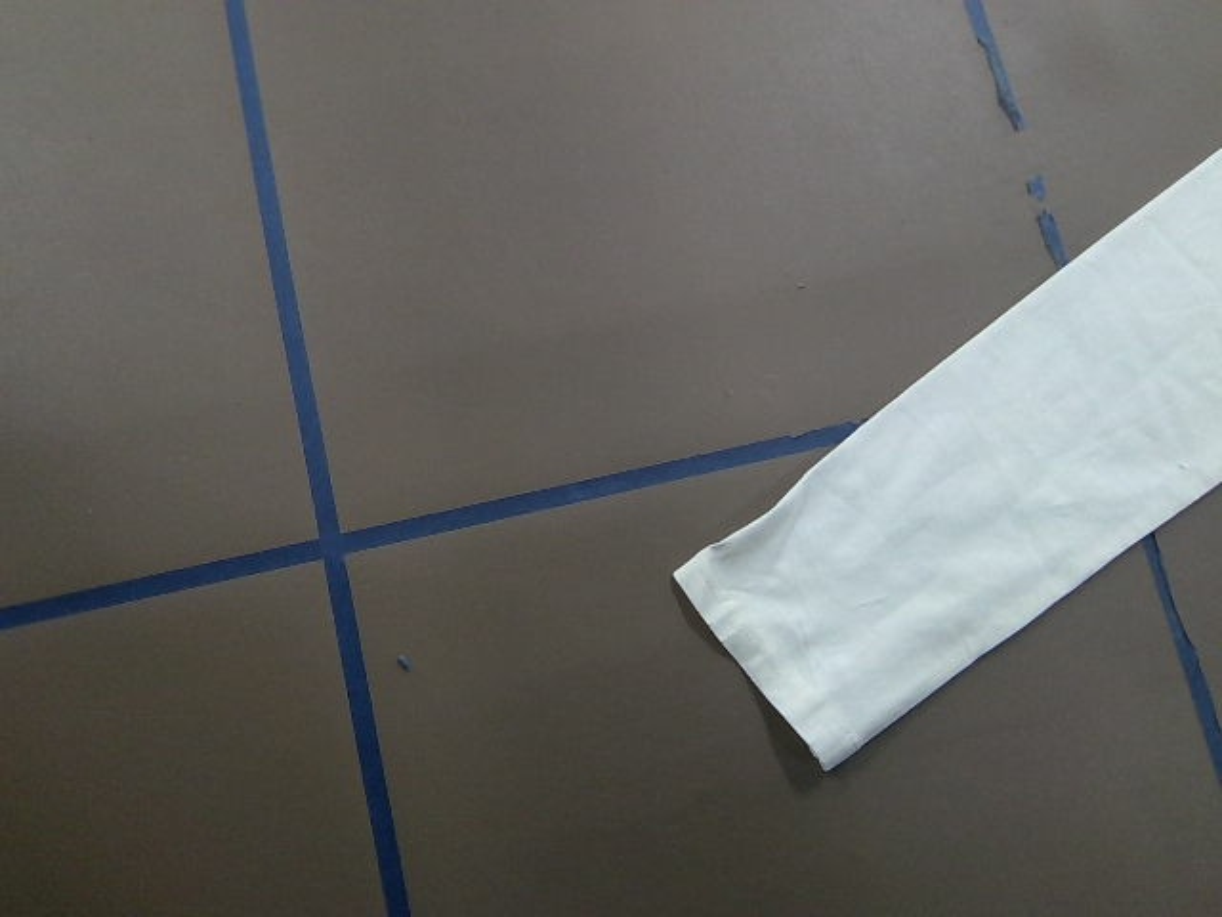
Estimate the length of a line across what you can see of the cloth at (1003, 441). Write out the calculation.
Physical size ≈ 12.9 cm
Edges: (943, 362), (1100, 567)
Apparent size = √((1100 − 943)² + (567 − 362)²) = 258 px
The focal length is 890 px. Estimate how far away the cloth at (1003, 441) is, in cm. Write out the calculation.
Depth = focal length × physical size / apparent size = 890 × 12.9 / 258 = 44.5 cm
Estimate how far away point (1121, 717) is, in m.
0.43
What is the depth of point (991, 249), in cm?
47.4
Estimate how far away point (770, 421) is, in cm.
44.8
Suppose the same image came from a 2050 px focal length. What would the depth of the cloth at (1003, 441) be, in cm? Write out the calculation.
Depth = focal length × physical size / apparent size = 2050 × 12.9 / 258 = 102.5 cm
